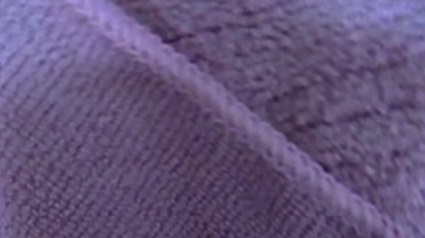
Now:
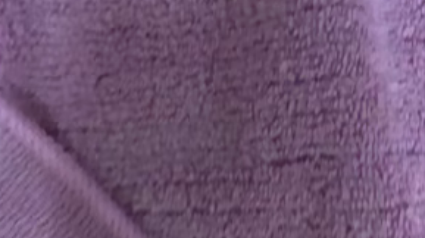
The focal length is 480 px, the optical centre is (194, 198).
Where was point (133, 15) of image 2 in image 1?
out of view
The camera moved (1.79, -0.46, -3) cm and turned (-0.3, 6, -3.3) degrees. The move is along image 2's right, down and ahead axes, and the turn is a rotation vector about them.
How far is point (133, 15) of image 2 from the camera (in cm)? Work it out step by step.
Match in image 1: out of view, so can't triangulate
Estimated depth ~ 11.9 cm
